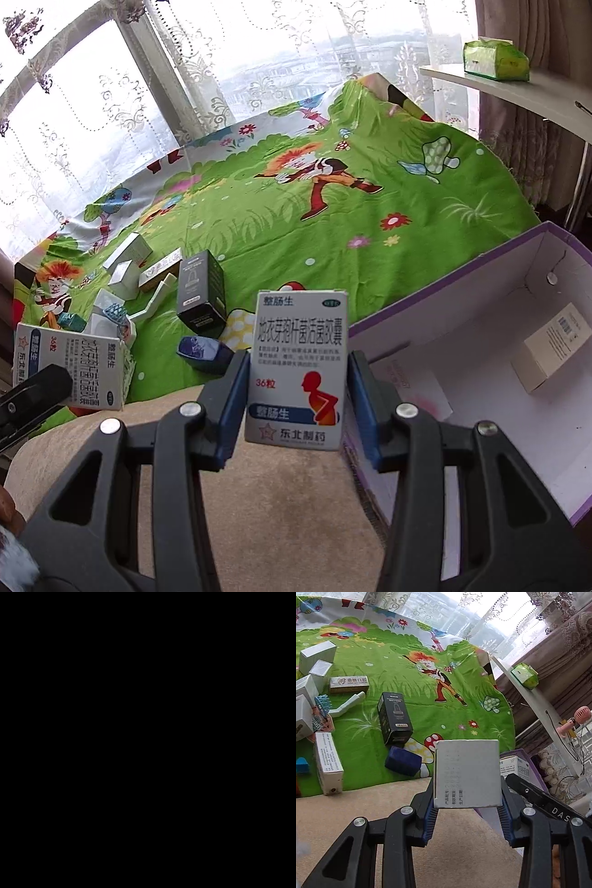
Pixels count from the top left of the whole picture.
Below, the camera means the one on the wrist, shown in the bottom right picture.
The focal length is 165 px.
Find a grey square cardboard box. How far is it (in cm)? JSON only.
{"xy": [468, 773], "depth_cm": 9.3}
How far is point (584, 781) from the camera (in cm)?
144.3
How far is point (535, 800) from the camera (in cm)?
15.4
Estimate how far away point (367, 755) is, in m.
0.206
